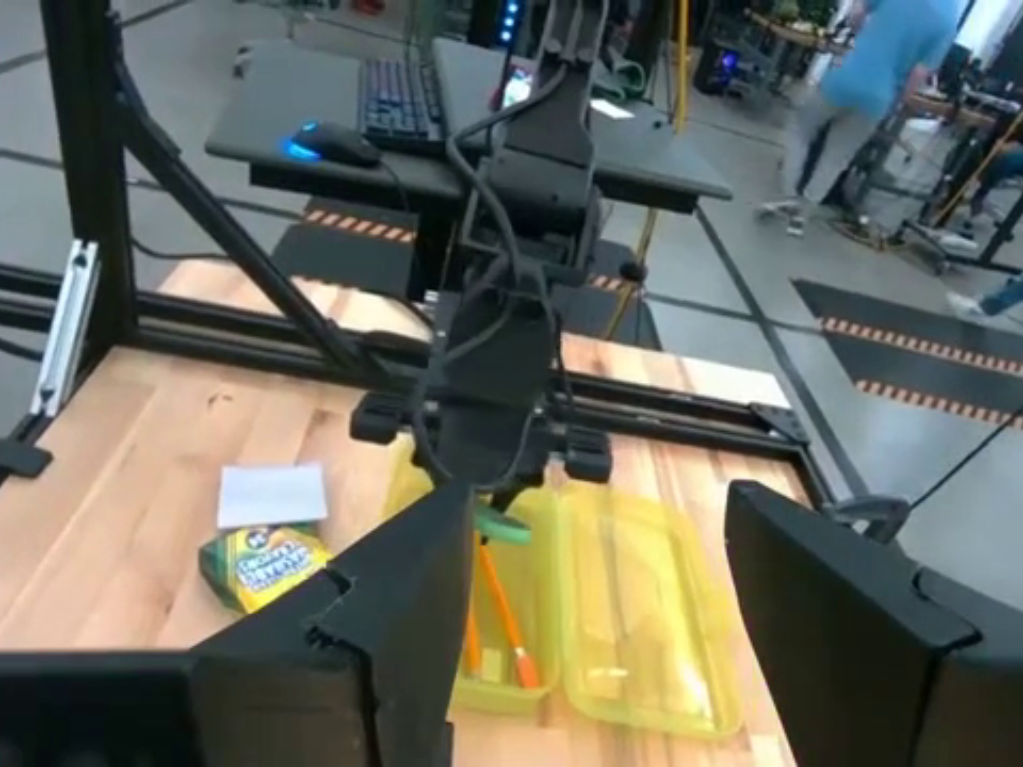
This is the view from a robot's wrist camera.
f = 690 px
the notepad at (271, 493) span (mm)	76
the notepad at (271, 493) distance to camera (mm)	534
